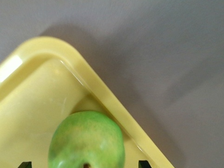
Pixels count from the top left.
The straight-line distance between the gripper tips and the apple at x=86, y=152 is 15 mm.
